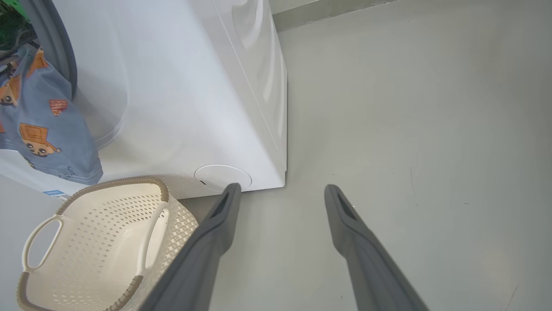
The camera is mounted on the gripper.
Estimate the distance that separates the point at (392,173) and the blue label at (53,193).
(A) 42.2in
(B) 61.3in
(C) 29.1in
(D) 89.0in

(C) 29.1in

camera to the washer at (181,86) distance pls
(A) 36.4in
(B) 9.0in
(C) 73.5in
(D) 18.1in

(B) 9.0in

Figure out whether the point at (392,173) or the blue label at (53,193) is nearer the camera.
(A) the blue label at (53,193)
(B) the point at (392,173)

(B) the point at (392,173)

